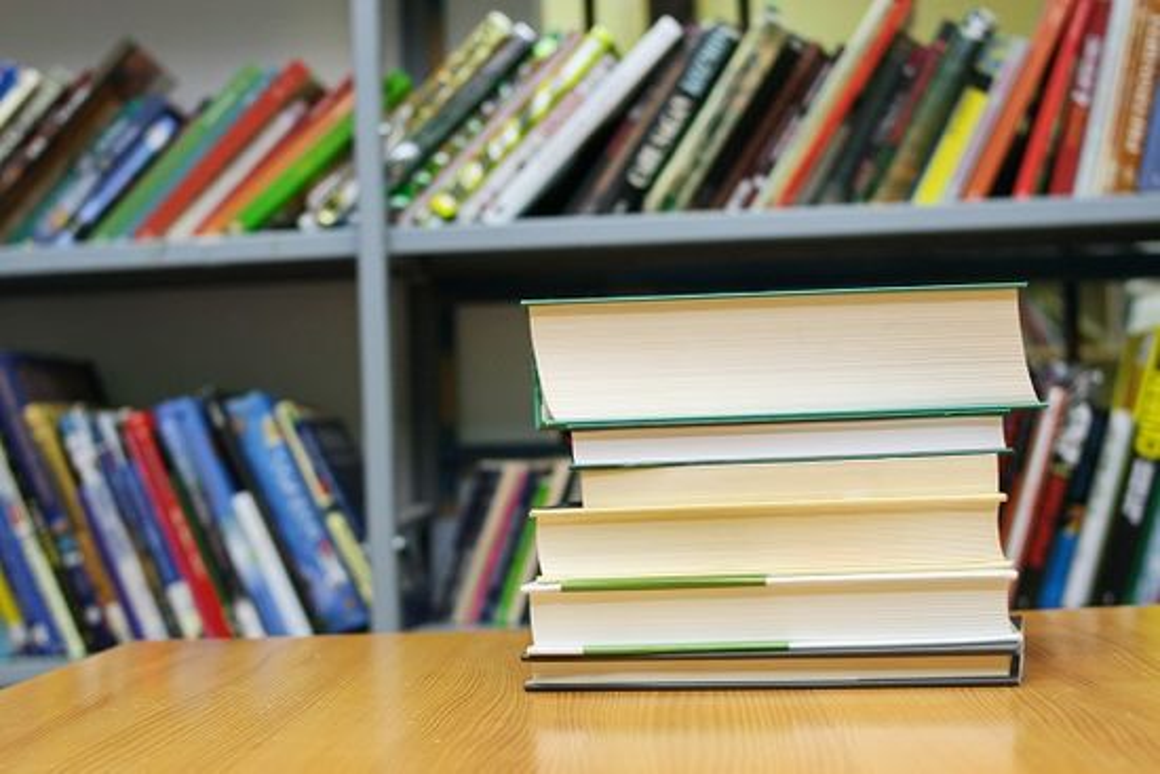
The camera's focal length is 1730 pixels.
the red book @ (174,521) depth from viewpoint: 1.4 meters
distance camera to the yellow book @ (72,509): 1.5 meters
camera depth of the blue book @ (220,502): 1.4 meters
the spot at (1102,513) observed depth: 1.4 meters
